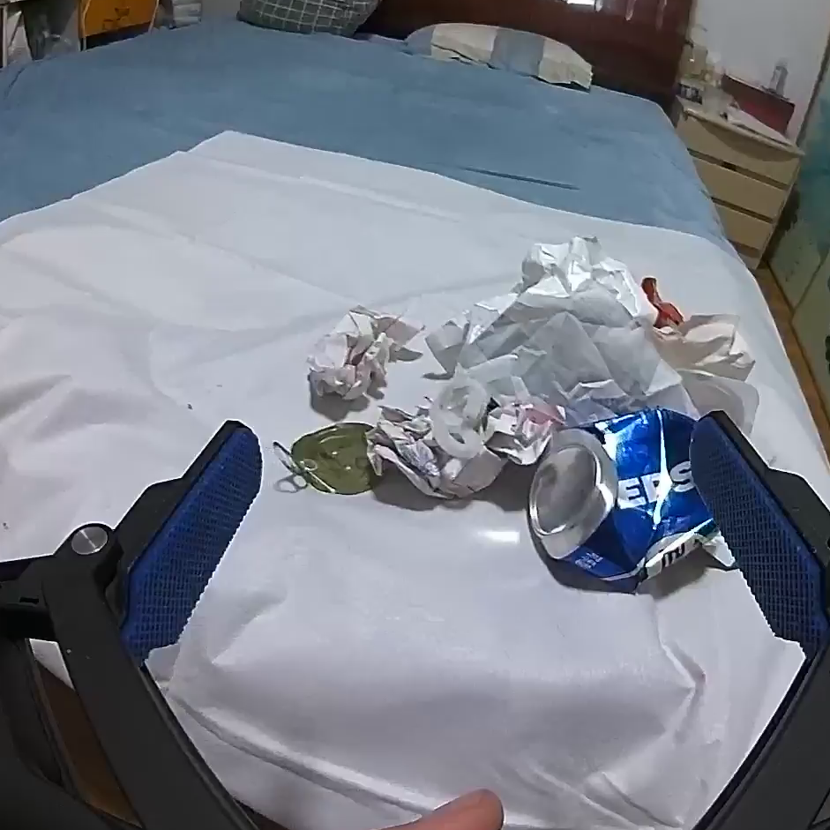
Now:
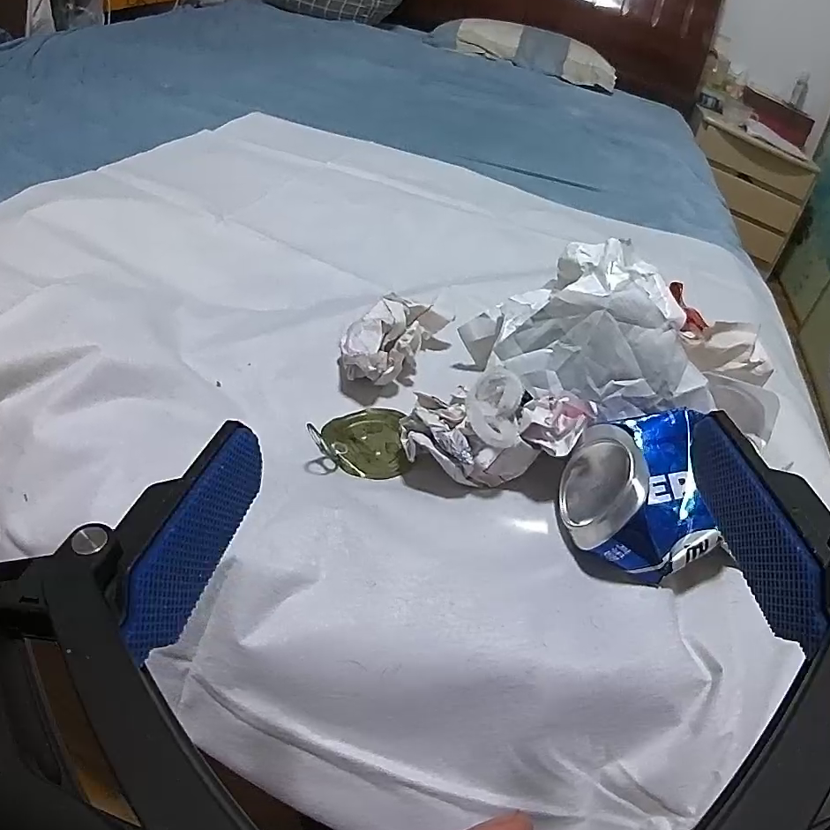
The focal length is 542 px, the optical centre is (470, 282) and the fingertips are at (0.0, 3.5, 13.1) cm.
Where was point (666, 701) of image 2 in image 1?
[648, 710]
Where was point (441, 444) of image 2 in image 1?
[405, 456]
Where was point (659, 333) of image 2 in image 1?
[627, 332]
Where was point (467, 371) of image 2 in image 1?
[436, 381]
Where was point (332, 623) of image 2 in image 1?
[301, 641]
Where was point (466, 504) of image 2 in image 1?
[435, 516]
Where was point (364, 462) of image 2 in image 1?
[334, 477]
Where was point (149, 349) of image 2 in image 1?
[121, 376]
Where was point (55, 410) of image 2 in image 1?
[30, 440]
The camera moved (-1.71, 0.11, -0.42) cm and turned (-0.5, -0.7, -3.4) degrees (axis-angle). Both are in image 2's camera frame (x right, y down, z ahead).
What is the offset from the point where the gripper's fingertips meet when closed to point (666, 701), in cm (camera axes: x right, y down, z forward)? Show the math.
Match in image 1: (648, 710)
Lens distortion: too large to triangulate
Depth by eye: about 15.3 cm
Right of the camera: about 7.6 cm
Down from the camera: about 16.3 cm
From the fingertips = (right, down, depth) - fingertips = (7.6, 16.3, 15.3) - (0.0, 3.5, 13.1) = (7.6, 12.8, 2.2) cm
Between the fingers? no
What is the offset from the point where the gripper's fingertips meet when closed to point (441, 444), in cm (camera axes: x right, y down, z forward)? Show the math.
Match in image 1: (405, 456)
Lens distortion: small
Corrected for the turn = (405, 456) rotated by (0.5, 0.7, 3.4) degrees = (402, 447)
Shift in x = 402 - 441 = -39 px
Pixels from centre = 402 - 470 = -68 px
Depth = (focal length * move right - pixels from centre * move ahead) / shift = (542 * (-1.71) - (-68) * (-0.42)) / (-39) = (-926.82 - 28.56) / (-39) = -955.38 / (-39) = 24.5 cm
Right of the camera: about -1.3 cm
Down from the camera: about 7.5 cm
From the fingertips = (right, down, depth) - fingertips = (-1.3, 7.5, 24.5) - (0.0, 3.5, 13.1) = (-1.3, 4.0, 11.4) cm
Between the fingers? no
